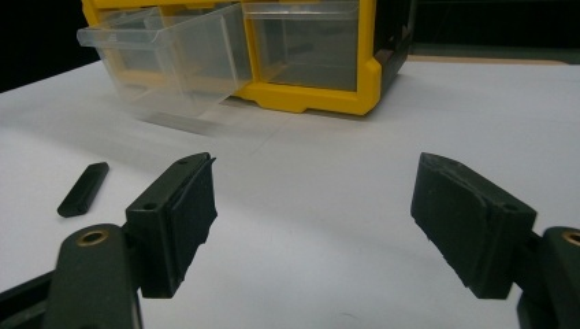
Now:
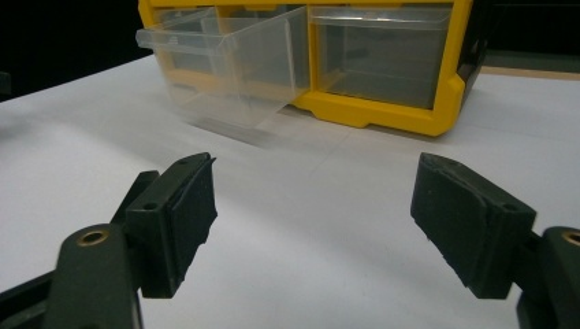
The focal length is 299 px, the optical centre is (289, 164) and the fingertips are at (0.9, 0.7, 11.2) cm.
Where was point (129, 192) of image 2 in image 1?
[77, 184]
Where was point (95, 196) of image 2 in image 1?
[44, 189]
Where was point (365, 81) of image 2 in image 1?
[301, 70]
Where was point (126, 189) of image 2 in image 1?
[75, 181]
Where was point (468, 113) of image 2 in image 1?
[394, 94]
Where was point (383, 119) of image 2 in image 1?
[318, 104]
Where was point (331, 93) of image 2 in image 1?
[273, 83]
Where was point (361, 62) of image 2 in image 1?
[302, 55]
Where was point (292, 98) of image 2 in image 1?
[235, 89]
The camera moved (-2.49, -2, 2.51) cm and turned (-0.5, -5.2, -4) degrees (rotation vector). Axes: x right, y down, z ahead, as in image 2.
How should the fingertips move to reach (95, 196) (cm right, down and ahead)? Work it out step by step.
Match in image 1: (44, 189)
Lens distortion: small
Corrected for the turn = (44, 189) rotated by (0.5, 5.2, 4) degrees = (85, 170)
Shift in y = 170 - 196 = -26 px
Pixels from centre = 170 - 164 = 6 px
Depth = (focal length * move down - pixels from centre * move ahead) / shift = (299 * (-2) - 6 * 2.51) / (-26) = (-598 - 15.06) / (-26) = -613.06 / (-26) = 23.6 cm
Right of the camera: about -15.5 cm
Down from the camera: about 2.6 cm
Offset = (right, down, depth) - fingertips = (-15.5, 2.6, 23.6) - (0.9, 0.7, 11.2) = (-16.4, 1.9, 12.4) cm
If I closed now, would that point be between the fingertips? no
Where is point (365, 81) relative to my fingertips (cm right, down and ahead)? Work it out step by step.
Match in image 1: (301, 70)
Lens distortion: small
Corrected for the turn = (301, 70) rotated by (0.5, 5.2, 4) degrees = (335, 68)
Shift in x = 335 - 365 = -30 px
Pixels from centre = 335 - 289 = 46 px
Depth = (focal length * move right - pixels from centre * move ahead) / shift = (299 * (-2.49) - 46 * 2.51) / (-30) = (-744.51 - 115.46) / (-30) = -859.97 / (-30) = 28.7 cm
Right of the camera = (x - centre x) * depth / focal length = (365 - 289) * 28.7 / 299 = 7.3 cm
Down from the camera = (y - centre y) * depth / focal length = (81 - 164) * 28.7 / 299 = -8.0 cm
Offset = (right, down, depth) - fingertips = (7.3, -8.0, 28.7) - (0.9, 0.7, 11.2) = (6.4, -8.7, 17.5) cm
If I closed now, would that point be between the fingertips? no
